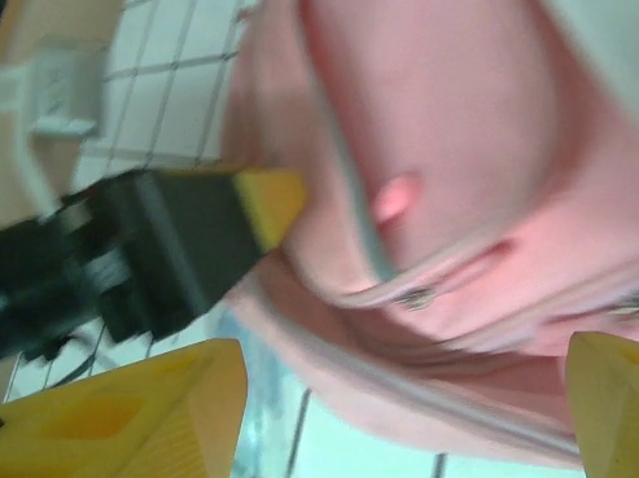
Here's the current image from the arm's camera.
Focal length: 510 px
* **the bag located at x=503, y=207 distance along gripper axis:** 8.4 cm
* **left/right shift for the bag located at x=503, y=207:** 3.6 cm to the right
